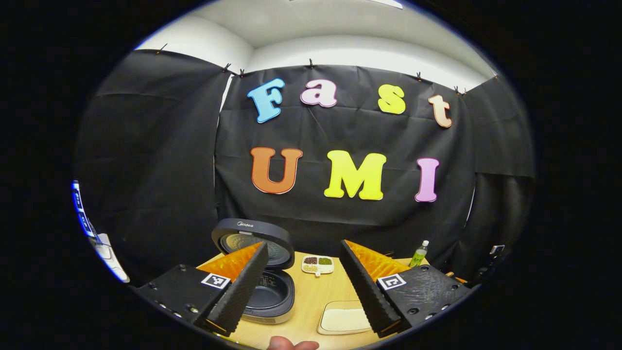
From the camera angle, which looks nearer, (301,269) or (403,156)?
(301,269)

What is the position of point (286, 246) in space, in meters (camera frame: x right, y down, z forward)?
(-0.054, 0.179, 0.317)

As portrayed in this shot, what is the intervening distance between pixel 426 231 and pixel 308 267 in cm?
69.3

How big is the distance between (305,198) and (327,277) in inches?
19.33

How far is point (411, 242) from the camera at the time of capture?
0.70 meters

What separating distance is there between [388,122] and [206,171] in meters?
1.14

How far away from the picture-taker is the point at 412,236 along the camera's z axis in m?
0.70

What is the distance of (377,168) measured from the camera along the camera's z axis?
80.2 cm

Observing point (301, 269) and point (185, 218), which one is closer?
point (301, 269)

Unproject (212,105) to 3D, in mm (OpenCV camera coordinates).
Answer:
(-647, -536, 772)

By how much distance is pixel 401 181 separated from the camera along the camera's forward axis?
2.509 ft

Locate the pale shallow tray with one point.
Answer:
(343, 318)

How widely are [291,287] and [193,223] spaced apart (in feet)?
2.51

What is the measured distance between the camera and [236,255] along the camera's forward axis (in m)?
0.10

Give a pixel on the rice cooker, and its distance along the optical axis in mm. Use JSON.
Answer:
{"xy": [265, 287], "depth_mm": 380}

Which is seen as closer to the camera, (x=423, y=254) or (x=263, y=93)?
(x=423, y=254)

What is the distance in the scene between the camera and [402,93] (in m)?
0.70

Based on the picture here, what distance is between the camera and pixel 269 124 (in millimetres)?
889

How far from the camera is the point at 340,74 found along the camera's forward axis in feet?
2.51

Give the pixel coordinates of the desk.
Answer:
(311, 296)
